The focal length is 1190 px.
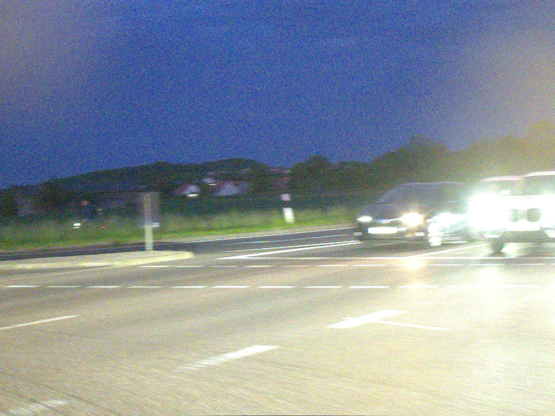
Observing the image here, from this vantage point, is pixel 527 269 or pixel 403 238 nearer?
pixel 527 269

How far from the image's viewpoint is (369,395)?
8.69 m

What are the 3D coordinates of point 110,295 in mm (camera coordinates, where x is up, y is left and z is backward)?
(-1226, 2347, -16709)

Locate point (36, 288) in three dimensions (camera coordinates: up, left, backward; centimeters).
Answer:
(-124, 374, -1843)

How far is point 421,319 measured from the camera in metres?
13.2

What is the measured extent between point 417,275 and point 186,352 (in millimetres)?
8222

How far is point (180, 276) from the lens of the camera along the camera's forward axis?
1994cm

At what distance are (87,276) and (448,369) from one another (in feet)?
37.5

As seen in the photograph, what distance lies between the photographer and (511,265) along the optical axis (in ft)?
67.3

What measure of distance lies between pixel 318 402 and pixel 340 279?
33.2 feet

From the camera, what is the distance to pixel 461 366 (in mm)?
9808

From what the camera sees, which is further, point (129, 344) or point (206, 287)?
point (206, 287)

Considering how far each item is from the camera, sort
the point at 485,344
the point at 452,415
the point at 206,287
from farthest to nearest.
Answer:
the point at 206,287 → the point at 485,344 → the point at 452,415

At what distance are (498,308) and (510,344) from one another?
305 cm

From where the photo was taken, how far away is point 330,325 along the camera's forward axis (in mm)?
13031

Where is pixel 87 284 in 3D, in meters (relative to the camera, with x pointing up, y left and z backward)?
(-1.19, 2.97, -18.60)

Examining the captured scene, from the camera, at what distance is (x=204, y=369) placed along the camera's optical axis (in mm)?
10098

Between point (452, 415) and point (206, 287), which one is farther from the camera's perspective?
point (206, 287)

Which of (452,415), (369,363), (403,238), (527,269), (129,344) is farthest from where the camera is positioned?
(403,238)

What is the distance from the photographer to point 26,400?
888 centimetres

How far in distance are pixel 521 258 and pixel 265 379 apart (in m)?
13.6

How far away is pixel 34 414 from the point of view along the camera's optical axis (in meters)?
8.32

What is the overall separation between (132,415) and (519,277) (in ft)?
36.2
